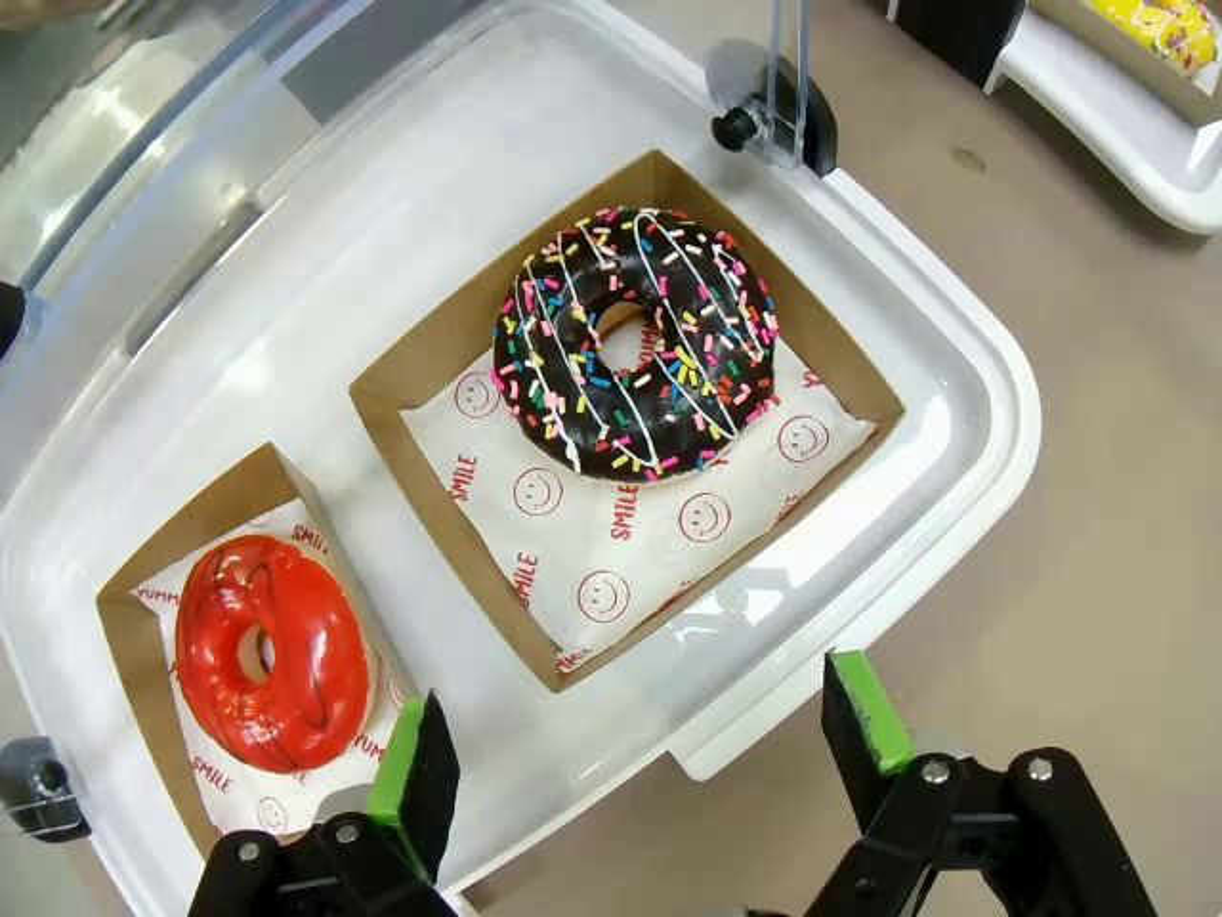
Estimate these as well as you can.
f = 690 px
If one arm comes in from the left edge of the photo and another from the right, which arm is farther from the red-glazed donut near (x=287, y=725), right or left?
right
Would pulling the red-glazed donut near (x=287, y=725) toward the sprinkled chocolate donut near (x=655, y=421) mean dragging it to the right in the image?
yes
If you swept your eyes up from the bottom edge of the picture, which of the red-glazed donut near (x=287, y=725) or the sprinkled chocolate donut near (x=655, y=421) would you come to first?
the red-glazed donut
